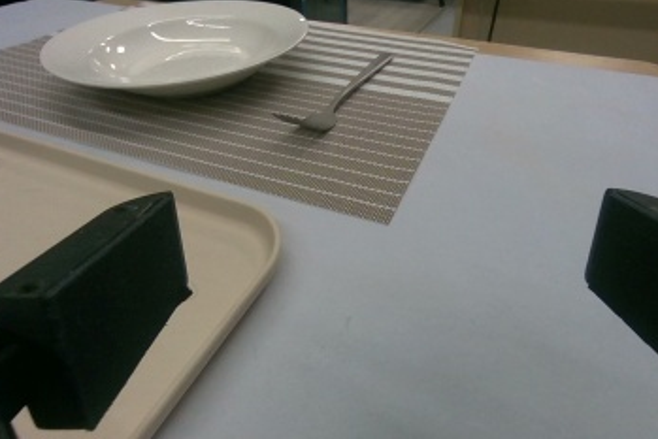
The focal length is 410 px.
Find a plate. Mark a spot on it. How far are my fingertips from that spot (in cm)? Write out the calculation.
Where the fingertips would meet: pixel (388, 236), depth ≈ 11.2 cm
Plate: pixel (174, 44), depth ≈ 39.9 cm
Forward = object depth − fingertip depth = 39.9 − 11.2 = 28.7 cm
Right of the fingertips ≈ -18.6 cm
Down from the fingertips ≈ -17.2 cm
Distance = √(forward² + right² + down²) = √(28.7² + (-18.6)² + (-17.2)²) = 38.3 cm
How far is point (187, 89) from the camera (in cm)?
29.5
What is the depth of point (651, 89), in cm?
34.2
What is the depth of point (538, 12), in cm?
134.3
